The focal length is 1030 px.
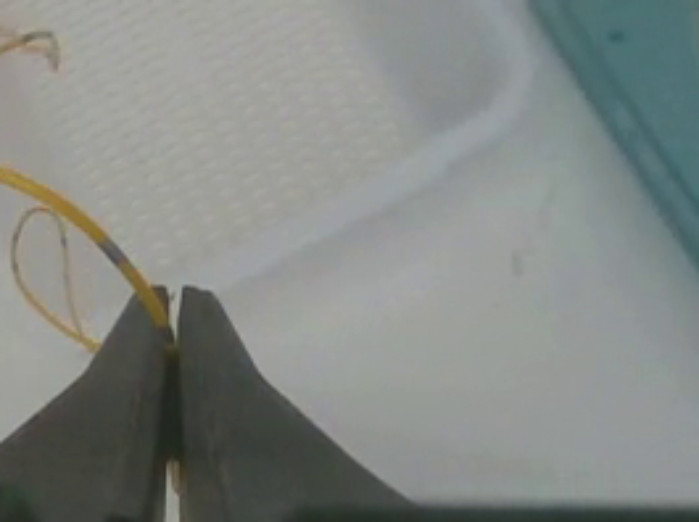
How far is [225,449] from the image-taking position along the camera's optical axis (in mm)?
89

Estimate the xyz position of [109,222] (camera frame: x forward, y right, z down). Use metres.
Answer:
(0.564, -0.133, -0.022)

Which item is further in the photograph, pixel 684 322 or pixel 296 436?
pixel 684 322

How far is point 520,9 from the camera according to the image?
592 millimetres

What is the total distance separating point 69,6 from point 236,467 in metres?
0.578

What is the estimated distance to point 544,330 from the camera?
0.542 meters

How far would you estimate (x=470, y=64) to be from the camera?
1.685 feet

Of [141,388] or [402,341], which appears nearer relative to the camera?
[141,388]

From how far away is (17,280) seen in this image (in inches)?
22.47

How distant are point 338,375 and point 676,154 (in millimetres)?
206

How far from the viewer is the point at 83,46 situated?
1.973ft

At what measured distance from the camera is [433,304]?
21.61 inches

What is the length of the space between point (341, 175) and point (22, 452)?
19.52 inches

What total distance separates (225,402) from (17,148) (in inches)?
19.61

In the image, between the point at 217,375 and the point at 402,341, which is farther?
the point at 402,341

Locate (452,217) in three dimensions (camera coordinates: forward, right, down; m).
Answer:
(0.561, 0.054, -0.025)

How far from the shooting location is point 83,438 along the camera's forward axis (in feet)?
0.290

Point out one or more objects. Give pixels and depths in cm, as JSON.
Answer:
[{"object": "white plastic basket", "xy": [452, 93], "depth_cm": 54.7}]
